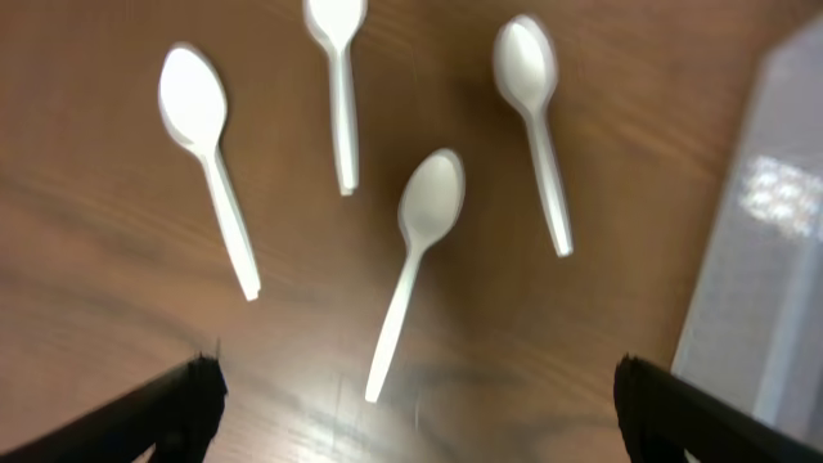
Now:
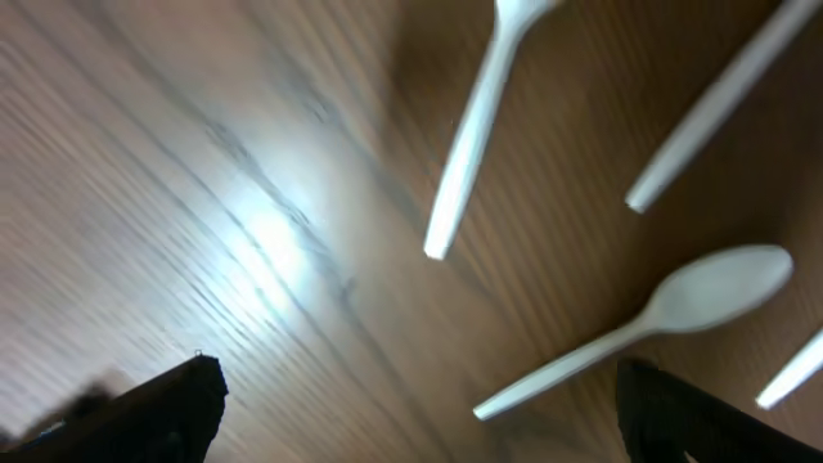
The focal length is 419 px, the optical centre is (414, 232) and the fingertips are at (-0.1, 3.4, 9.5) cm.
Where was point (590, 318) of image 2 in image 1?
[387, 273]
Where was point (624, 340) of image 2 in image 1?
[415, 269]
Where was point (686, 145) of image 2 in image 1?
[346, 124]
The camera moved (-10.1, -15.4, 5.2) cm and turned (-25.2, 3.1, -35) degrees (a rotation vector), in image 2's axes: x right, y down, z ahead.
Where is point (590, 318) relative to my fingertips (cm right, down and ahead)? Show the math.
Same point in image 1: (387, 273)
Lens distortion: small
Without the rotation = (387, 273) rotated by (25.2, -3.1, 35) degrees = (401, 62)
Disparity in y = 62 - 318 = -256 px
Pixels from centre = 62 - 232 = -170 px
Depth = (focal length * move down - pixels from centre * move ahead) / disparity = (419 * (-15.4) - (-170) * 5.2) / (-256) = (-6452.6 - (-884)) / (-256) = -5568.6 / (-256) = 21.8 cm
Right of the camera = (x - centre x) * depth / focal length = (590 - 414) * 21.8 / 419 = 9.2 cm
Down from the camera = (y - centre y) * depth / focal length = (318 - 232) * 21.8 / 419 = 4.5 cm
From the fingertips = (right, down, depth) - fingertips = (9.2, 4.5, 21.8) - (-0.1, 3.4, 9.5) = (9.3, 1.1, 12.3) cm
Between the fingers? no
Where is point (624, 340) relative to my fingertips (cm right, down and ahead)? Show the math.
Same point in image 1: (415, 269)
Lens distortion: small
Without the rotation = (415, 269) rotated by (25.2, -3.1, 35) degrees = (428, 76)
Disparity in y = 76 - 340 = -264 px
Pixels from centre = 76 - 232 = -156 px
Depth = (focal length * move down - pixels from centre * move ahead) / disparity = (419 * (-15.4) - (-156) * 5.2) / (-264) = (-6452.6 - (-811.2)) / (-264) = -5641.4 / (-264) = 21.4 cm
Right of the camera = (x - centre x) * depth / focal length = (624 - 414) * 21.4 / 419 = 10.7 cm
Down from the camera = (y - centre y) * depth / focal length = (340 - 232) * 21.4 / 419 = 5.5 cm
From the fingertips = (right, down, depth) - fingertips = (10.7, 5.5, 21.4) - (-0.1, 3.4, 9.5) = (10.8, 2.1, 11.9) cm
Between the fingers? no
